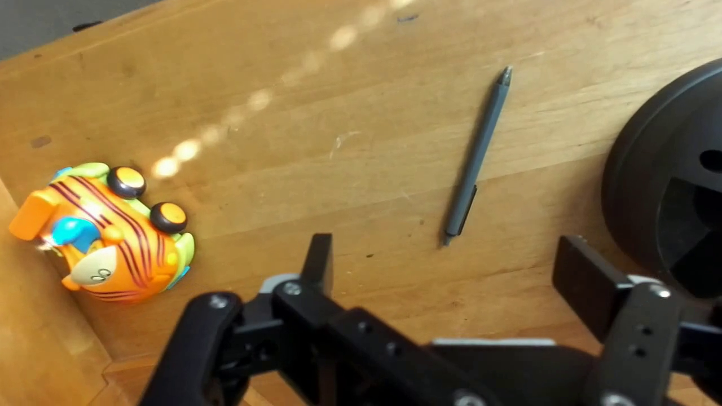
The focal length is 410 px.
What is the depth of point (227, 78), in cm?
31.2
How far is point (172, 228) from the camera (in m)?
0.339
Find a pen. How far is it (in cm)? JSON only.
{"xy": [476, 157], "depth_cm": 30.8}
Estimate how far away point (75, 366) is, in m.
0.398
